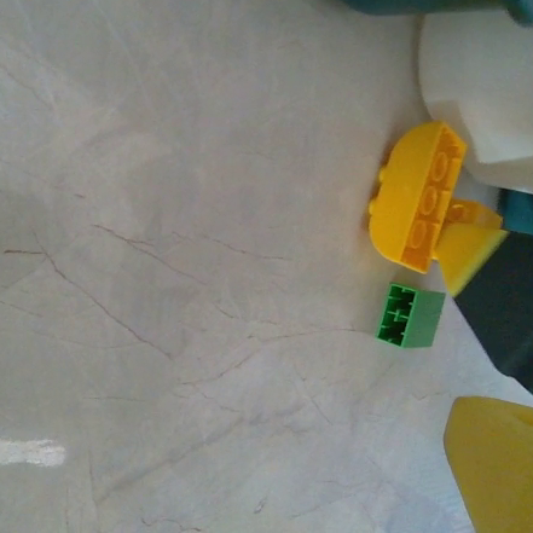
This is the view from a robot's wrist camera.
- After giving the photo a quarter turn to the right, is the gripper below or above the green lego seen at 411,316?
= above
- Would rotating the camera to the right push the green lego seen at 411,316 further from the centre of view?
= no
